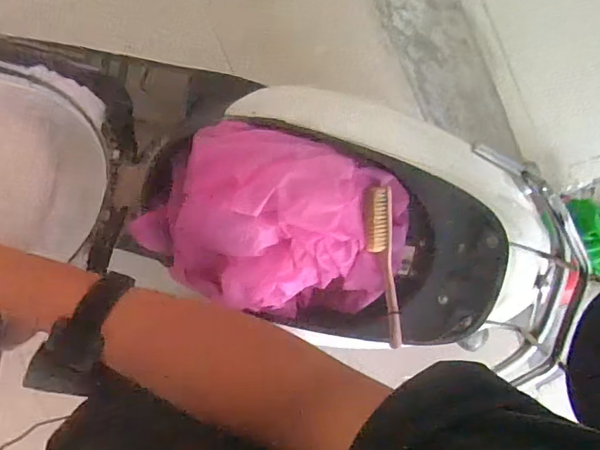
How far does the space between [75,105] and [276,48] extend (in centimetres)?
105.8

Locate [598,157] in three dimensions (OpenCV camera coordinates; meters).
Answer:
(0.926, -0.210, 1.451)

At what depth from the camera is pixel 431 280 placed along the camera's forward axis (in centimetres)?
68.4

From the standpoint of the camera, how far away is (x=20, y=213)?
1.991 ft

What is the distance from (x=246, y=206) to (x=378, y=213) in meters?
0.183

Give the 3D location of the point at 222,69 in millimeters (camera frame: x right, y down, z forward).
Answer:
(-219, -442, 1329)

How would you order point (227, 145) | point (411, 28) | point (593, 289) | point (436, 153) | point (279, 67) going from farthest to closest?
point (279, 67)
point (411, 28)
point (436, 153)
point (227, 145)
point (593, 289)

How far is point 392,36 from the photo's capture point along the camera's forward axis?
1.353m

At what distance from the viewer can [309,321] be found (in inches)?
36.43

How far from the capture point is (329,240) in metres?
0.626

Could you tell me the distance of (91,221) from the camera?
2.183ft

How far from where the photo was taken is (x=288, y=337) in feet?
1.112

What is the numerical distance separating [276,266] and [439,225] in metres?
0.240

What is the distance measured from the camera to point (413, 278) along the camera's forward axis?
70.2 cm

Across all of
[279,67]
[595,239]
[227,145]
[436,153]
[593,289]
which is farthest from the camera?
[279,67]

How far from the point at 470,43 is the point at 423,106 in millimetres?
242

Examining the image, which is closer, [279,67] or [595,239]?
[595,239]

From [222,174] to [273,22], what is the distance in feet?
3.400

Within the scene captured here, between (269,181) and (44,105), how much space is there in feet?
0.898

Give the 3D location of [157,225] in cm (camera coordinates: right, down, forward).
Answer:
(-21.4, 0.1, 70.6)

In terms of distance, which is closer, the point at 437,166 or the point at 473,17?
the point at 437,166

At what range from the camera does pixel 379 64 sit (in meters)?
1.390

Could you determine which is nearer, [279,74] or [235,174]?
[235,174]
